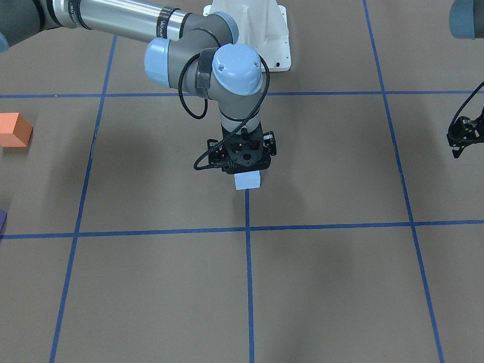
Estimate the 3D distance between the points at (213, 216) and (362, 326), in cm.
41.6
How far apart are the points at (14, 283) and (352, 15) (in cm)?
118.8
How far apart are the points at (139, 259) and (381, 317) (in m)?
0.551
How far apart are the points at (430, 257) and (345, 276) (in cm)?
21.2
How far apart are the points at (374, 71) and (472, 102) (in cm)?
29.6
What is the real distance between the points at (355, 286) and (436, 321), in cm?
18.5
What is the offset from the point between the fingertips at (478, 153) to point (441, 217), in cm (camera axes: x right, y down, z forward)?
0.4, 14.5, 16.4
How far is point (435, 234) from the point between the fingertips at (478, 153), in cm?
23.2
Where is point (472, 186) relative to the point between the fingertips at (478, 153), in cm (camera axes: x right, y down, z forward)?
10.4, 6.6, 20.4
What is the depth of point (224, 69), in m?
0.528
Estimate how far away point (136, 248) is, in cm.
80.5
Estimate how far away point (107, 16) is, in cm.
67.5
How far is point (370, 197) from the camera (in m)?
0.886
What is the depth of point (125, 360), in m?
0.708
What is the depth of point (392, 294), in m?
0.785
